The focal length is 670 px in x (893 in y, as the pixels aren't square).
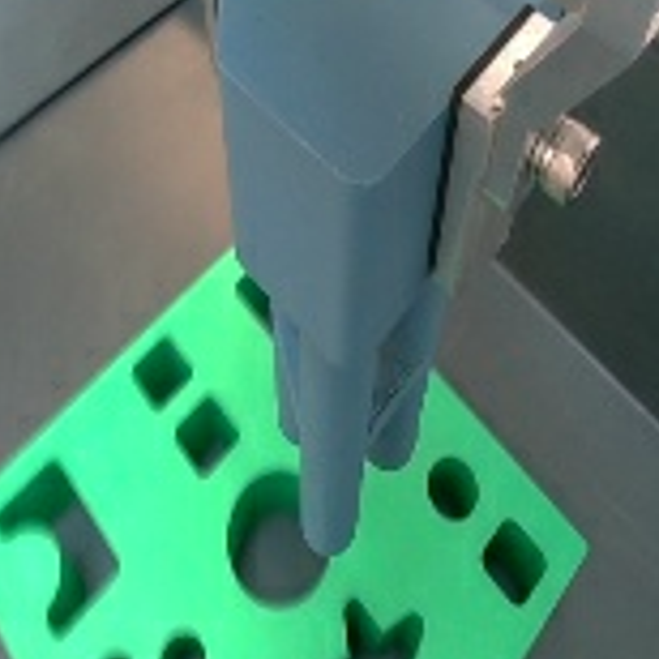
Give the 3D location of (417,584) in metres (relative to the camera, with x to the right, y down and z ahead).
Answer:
(0.042, 0.091, 0.326)

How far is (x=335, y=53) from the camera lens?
0.116 meters

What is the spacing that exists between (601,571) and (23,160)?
1.422 feet

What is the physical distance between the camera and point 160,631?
313 millimetres

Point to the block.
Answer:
(211,575)

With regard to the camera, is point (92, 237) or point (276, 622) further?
point (92, 237)

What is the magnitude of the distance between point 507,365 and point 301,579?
0.546ft

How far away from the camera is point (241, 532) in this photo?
0.363 meters

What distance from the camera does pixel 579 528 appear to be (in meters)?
0.392

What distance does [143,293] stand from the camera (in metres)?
0.439

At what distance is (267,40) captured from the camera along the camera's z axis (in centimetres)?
11.8

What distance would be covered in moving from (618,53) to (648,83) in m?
0.249

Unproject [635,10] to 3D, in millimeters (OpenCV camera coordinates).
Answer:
(44, -34, 94)

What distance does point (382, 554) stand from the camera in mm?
331

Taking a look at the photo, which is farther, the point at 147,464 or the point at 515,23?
the point at 147,464

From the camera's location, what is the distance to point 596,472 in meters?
0.406

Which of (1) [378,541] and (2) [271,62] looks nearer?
(2) [271,62]

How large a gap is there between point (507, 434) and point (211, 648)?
201mm
